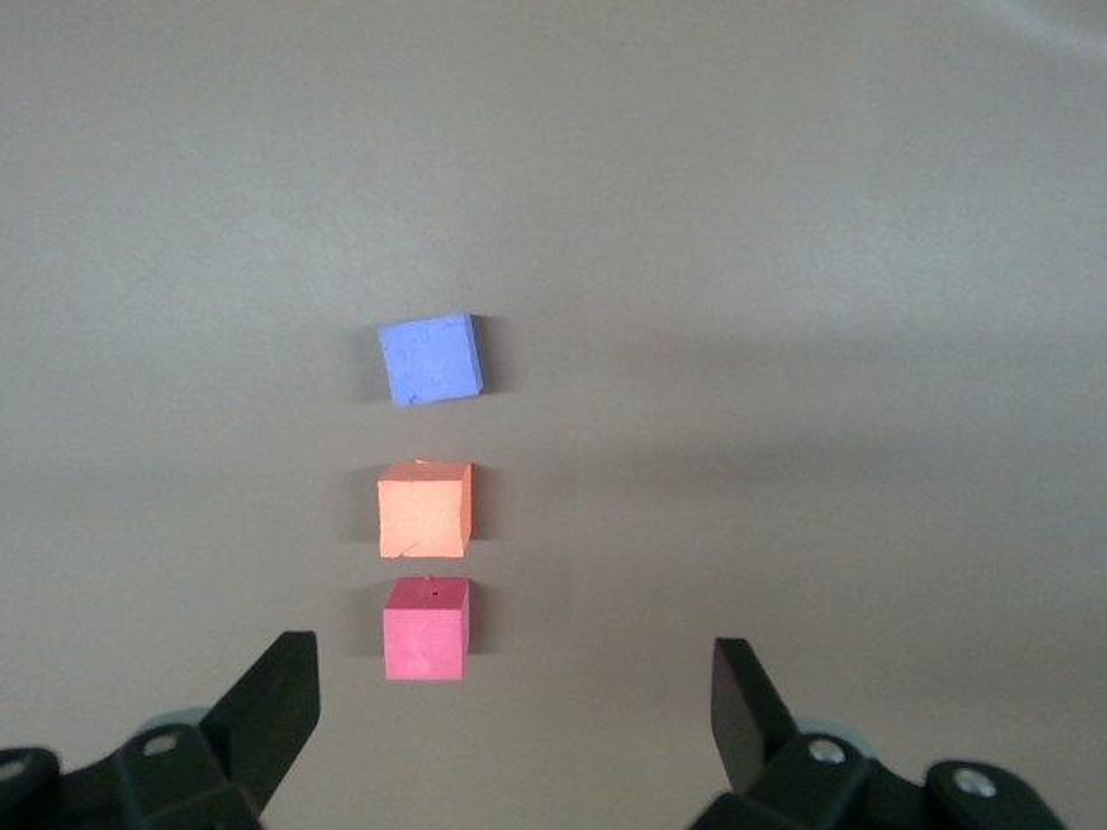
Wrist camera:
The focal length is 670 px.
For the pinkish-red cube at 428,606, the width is 64 mm.
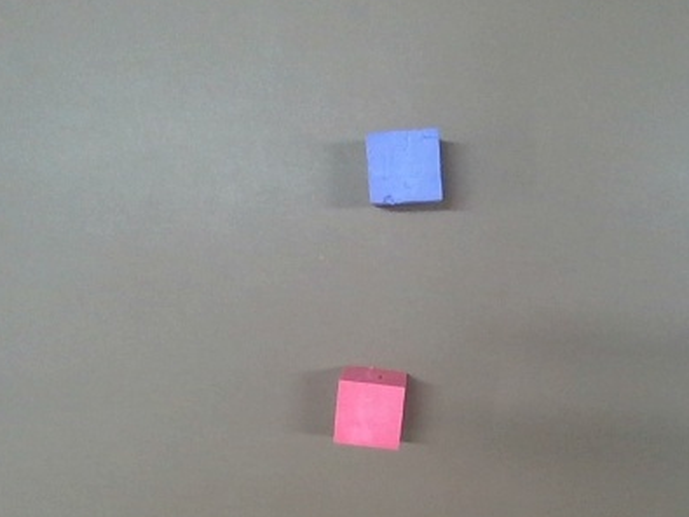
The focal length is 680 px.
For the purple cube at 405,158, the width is 60 mm.
